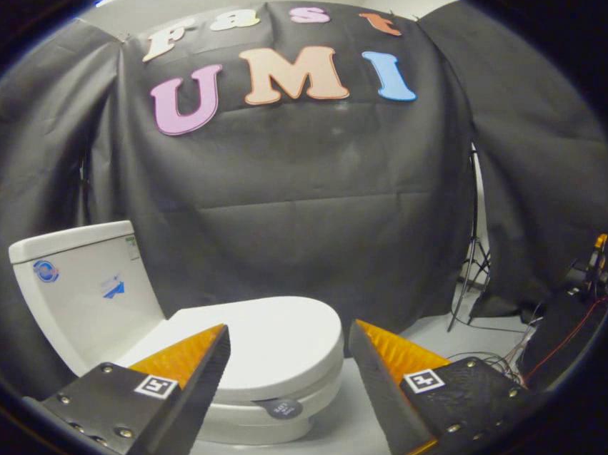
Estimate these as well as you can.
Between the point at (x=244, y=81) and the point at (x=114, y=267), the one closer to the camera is the point at (x=114, y=267).
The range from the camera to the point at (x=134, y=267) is 48.1 cm.
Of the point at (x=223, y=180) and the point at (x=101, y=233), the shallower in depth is the point at (x=101, y=233).
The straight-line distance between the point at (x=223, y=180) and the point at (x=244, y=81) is 43.2 cm.
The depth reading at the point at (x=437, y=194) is 74.3 cm.
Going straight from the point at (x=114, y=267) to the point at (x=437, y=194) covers 100.7 cm.
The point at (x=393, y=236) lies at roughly 75.3 cm from the camera.
